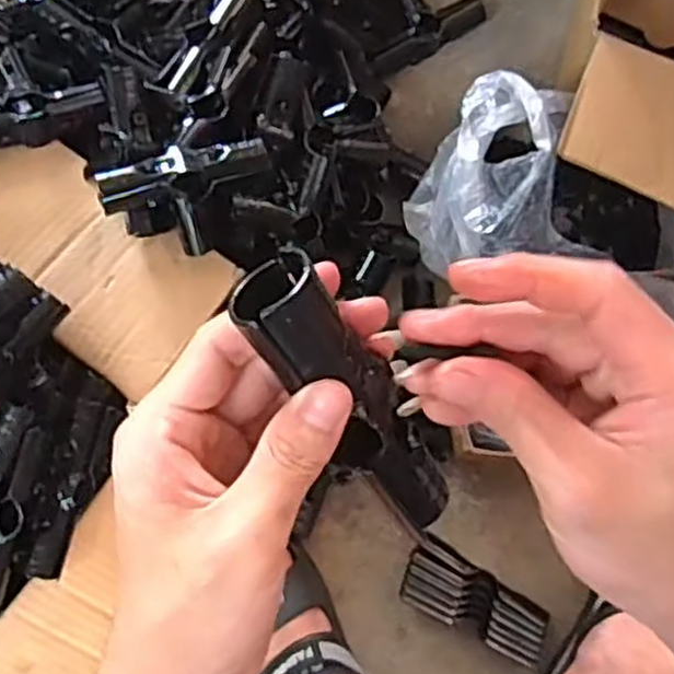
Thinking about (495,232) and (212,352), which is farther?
(495,232)

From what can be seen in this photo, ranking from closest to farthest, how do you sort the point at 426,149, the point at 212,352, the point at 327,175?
the point at 212,352 → the point at 327,175 → the point at 426,149

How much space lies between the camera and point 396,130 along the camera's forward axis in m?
0.845

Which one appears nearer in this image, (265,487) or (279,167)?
(265,487)

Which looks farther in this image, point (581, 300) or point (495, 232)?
point (495, 232)

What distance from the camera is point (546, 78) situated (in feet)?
2.834

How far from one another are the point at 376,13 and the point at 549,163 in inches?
11.02

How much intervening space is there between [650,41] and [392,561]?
2.025 feet

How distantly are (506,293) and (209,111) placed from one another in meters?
0.478

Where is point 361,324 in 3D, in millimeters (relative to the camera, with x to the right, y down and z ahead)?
(9, -5, 296)

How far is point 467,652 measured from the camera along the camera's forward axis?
73.7 centimetres

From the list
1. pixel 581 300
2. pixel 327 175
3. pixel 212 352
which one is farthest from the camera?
pixel 327 175

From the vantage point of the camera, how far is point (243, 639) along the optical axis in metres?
0.267

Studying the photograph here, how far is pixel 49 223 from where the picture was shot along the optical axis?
0.676 metres

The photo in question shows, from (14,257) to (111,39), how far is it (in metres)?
0.223

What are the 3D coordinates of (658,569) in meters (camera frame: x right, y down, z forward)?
(0.102, 0.074, 0.261)

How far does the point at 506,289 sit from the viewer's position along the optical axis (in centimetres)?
26.0

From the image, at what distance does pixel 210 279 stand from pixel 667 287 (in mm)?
393

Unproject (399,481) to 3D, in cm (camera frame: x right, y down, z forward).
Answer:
(2.4, 5.5, 31.6)

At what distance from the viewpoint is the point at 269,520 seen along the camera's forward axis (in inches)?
10.29

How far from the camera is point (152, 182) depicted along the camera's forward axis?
626 mm

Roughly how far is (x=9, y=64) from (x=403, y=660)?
0.623m

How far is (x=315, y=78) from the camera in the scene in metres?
0.808
